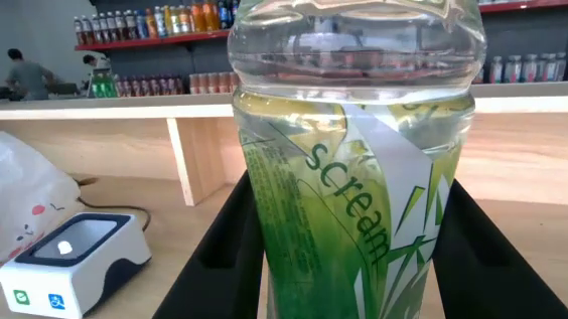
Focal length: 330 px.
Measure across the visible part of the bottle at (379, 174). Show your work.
Physical size ~ 5.5 cm
Opposite edges: (249, 174), (454, 174)
Size in the image = 454 - 249 = 205 px
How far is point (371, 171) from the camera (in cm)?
7.5
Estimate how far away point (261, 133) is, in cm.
8.0
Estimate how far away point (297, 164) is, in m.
0.078
